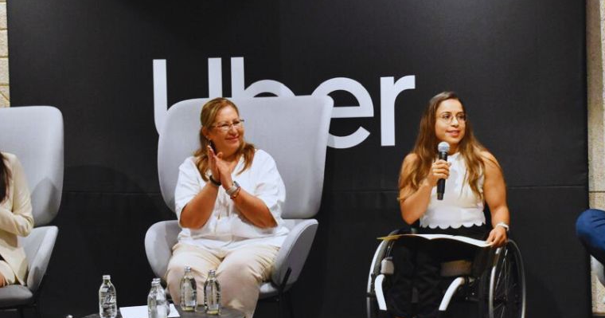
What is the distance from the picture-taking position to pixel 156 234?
4.16m

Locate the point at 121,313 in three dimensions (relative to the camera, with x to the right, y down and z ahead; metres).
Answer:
(-0.66, 0.56, 3.50)

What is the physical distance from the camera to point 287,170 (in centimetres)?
439

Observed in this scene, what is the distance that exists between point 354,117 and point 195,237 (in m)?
1.00

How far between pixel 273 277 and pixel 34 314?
1.84 m

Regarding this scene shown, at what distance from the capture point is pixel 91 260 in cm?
494

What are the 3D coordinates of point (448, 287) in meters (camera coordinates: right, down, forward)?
(0.56, 0.49, 3.62)

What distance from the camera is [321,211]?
15.4 feet

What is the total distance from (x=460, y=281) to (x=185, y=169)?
1358 mm

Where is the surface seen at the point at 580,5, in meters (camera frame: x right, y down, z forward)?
(1.28, -0.70, 4.36)

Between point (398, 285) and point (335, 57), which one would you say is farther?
point (335, 57)

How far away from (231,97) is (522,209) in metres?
1.53

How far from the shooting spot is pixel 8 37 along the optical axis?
5.05m

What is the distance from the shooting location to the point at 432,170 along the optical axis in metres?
3.71

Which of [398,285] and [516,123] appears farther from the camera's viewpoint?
[516,123]

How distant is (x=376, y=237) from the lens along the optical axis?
4.28 meters

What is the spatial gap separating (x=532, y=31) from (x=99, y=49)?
2155 millimetres

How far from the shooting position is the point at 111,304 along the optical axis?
11.3ft

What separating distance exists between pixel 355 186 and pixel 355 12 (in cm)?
84

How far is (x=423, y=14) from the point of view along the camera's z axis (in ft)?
15.0
